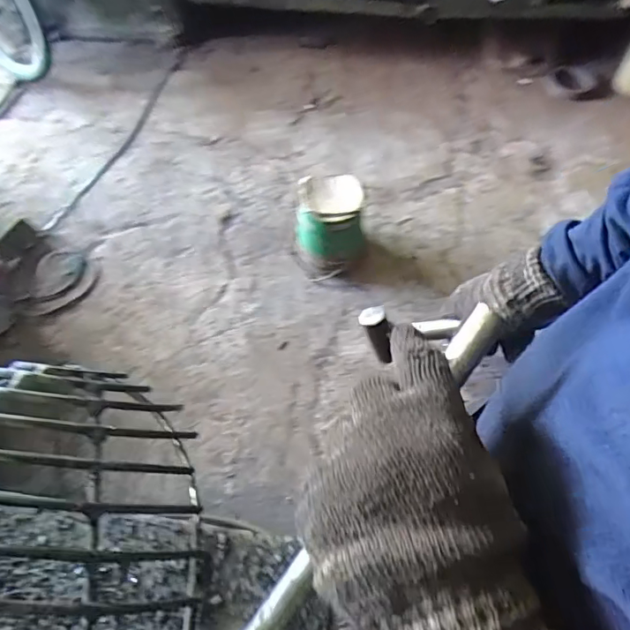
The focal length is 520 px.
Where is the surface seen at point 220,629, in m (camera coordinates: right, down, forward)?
(-0.053, 0.176, 0.293)

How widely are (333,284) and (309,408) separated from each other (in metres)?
0.377

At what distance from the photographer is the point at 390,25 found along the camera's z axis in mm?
1972

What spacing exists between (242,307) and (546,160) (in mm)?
1157

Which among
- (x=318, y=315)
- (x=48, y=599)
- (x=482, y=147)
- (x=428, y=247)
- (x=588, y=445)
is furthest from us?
(x=482, y=147)

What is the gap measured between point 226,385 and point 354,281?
47.0 cm

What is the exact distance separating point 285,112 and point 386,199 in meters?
0.511

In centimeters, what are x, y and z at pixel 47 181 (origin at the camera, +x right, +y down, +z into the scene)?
(-89.2, -44.5, 174.7)

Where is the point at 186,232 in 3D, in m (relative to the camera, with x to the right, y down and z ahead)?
(-0.395, -0.254, 1.612)

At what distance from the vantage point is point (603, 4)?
6.091 ft

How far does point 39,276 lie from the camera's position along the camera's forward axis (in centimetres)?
151.4

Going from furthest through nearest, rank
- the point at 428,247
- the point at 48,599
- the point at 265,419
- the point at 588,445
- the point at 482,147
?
1. the point at 482,147
2. the point at 428,247
3. the point at 265,419
4. the point at 48,599
5. the point at 588,445

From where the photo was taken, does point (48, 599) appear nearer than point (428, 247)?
Yes

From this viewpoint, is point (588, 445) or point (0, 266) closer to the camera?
point (588, 445)

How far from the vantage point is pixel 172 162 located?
1792 mm

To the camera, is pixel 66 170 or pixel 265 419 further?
pixel 66 170

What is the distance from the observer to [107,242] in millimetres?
1586

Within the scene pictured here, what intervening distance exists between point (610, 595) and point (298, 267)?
135.5cm

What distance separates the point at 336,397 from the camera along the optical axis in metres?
1.338

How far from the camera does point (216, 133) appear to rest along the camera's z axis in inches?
72.03

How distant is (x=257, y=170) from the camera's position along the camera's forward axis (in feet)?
5.685

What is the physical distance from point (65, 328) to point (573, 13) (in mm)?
1962

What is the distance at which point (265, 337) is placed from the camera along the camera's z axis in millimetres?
1424
